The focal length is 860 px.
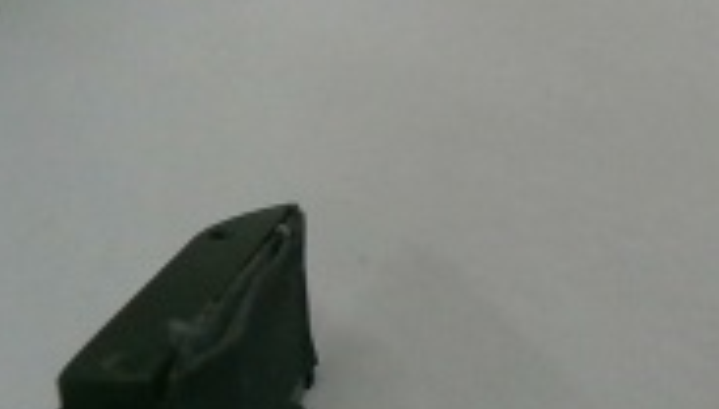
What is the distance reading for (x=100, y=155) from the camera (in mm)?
134

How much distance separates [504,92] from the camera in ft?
0.420

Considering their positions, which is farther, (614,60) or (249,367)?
(614,60)

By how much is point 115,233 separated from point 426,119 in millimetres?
46

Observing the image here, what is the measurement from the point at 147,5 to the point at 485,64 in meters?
0.056

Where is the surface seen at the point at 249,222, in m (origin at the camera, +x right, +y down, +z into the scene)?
(-0.011, 0.002, 0.092)

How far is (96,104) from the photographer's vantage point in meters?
0.139

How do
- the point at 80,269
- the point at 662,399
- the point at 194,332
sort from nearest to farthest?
the point at 194,332 < the point at 662,399 < the point at 80,269

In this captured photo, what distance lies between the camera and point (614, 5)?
0.436ft

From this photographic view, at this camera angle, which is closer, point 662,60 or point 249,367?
point 249,367

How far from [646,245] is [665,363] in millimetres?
17

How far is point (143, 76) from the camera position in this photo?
140mm

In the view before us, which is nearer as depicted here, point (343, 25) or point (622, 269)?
point (622, 269)

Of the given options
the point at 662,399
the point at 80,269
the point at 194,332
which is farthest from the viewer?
the point at 80,269

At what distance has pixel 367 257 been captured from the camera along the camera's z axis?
119mm

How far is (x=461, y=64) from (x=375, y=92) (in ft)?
0.046

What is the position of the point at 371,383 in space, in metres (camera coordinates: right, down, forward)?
(0.002, 0.023, 0.110)

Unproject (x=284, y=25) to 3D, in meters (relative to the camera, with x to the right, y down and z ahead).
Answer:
(-0.011, -0.028, 0.141)

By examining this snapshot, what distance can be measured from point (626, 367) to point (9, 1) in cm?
11.4

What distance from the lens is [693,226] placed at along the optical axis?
4.46 inches

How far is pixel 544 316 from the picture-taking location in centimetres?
11.1

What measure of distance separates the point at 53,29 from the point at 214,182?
0.137ft

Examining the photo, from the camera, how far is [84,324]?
0.398 ft
